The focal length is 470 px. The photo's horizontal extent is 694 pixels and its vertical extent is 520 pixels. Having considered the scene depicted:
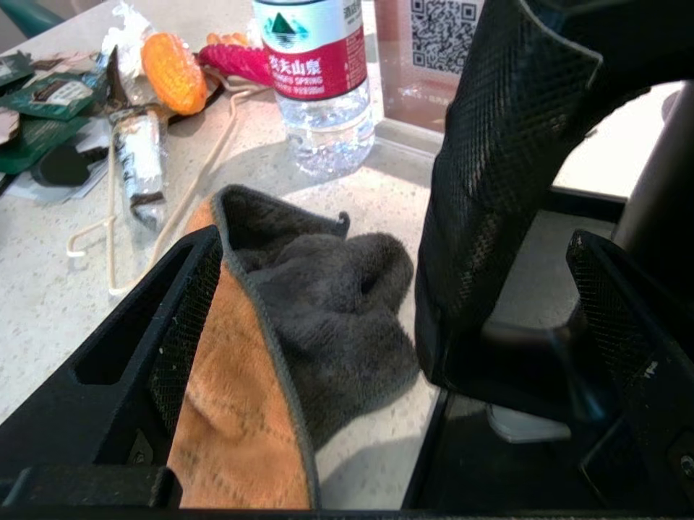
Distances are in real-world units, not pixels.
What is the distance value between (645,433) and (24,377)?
28.6 cm

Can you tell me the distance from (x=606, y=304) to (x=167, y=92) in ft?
1.278

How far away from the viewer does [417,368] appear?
0.727ft

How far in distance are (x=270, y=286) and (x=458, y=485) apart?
121 millimetres

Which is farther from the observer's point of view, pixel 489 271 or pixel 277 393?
pixel 277 393

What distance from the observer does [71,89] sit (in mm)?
445

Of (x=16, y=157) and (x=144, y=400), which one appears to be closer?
(x=144, y=400)

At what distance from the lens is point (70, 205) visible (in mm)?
353

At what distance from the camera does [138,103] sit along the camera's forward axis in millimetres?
408

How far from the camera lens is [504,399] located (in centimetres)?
14.4

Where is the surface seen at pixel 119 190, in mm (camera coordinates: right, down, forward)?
(-171, -52, 356)

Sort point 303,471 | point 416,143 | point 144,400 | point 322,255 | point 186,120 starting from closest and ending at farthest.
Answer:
1. point 144,400
2. point 303,471
3. point 322,255
4. point 416,143
5. point 186,120

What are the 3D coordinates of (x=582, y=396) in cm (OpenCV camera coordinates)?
(7.5, 4.4, 14.7)

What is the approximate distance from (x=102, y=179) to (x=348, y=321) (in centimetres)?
26.6

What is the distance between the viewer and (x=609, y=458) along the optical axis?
0.528ft

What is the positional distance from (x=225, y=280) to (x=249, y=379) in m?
0.042

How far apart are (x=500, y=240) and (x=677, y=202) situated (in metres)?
0.042

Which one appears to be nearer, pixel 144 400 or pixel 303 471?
pixel 144 400

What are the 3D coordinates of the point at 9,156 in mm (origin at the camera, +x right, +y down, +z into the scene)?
(-274, -84, 385)

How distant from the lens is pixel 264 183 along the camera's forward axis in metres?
0.341

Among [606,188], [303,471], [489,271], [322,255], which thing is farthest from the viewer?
[606,188]

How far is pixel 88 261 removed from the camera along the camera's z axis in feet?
1.010

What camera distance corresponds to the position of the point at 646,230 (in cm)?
11.0
